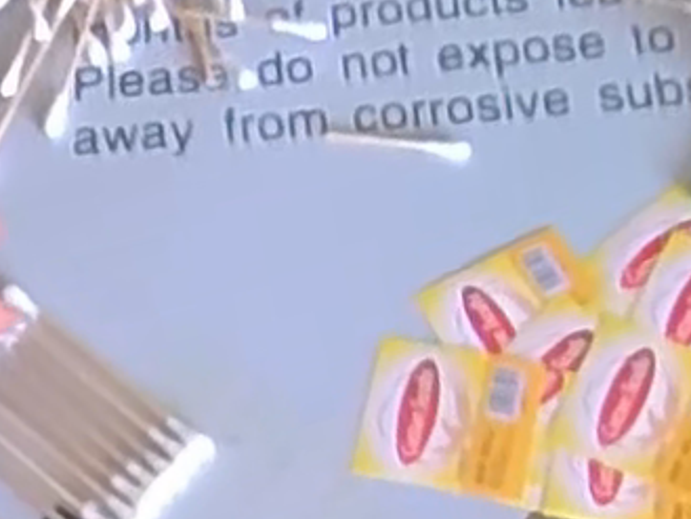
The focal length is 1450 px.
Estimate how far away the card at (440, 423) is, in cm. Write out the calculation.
Edges: (363, 405), (547, 441)
Real span ≈ 4.7 cm
Span in the image = √((547 − 363)² + (441 − 405)²) = 187 px
Depth = focal length × real span ÷ span in the image = 1450 × 4.7 ÷ 187 = 36.4 cm
